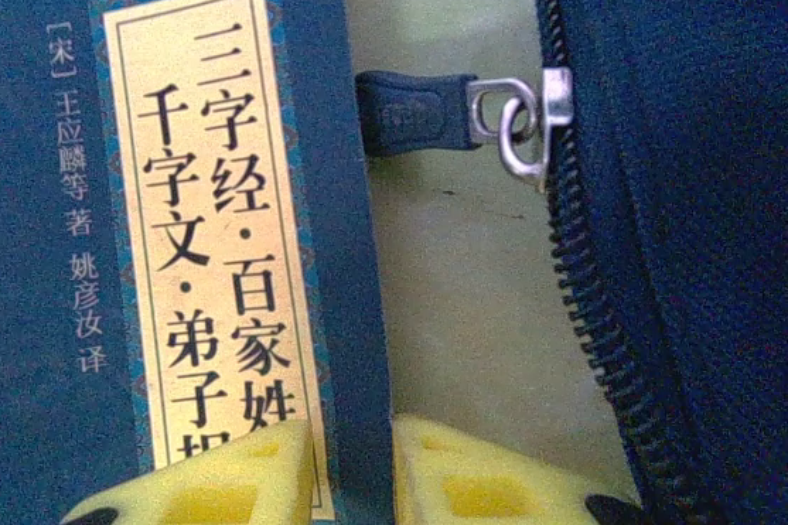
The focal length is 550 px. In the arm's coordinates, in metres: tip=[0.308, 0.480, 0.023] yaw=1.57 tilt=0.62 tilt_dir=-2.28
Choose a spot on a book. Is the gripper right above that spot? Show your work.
Book: at (24, 239)
Spot straight below the gripper: (349, 441)
Error right in the image ≈ -0.056 m
Error up in the image ≈ 0.035 m
Image right, in the arm's axes = (cos(yaw), sin(yaw)) = (cos(1.57), sin(1.57)) = (0.001, 1.000)
Image up, in the arm's axes = (-sin(yaw), cos(yaw)) = (-1.000, 0.001)
Move = error right × image right + error up × image up = -0.056 × (0.001, 1.000) + 0.035 × (-1.000, 0.001) = (-0.035, -0.056) m
New position = tip + move = (0.308, 0.480) + (-0.035, -0.056) = (0.273, 0.424) m
Length of the move = √((-0.035)² + (-0.056)²) = 0.066 m
Lined up (within 0.02 m)? 0.066 ≥ 0.02, so no
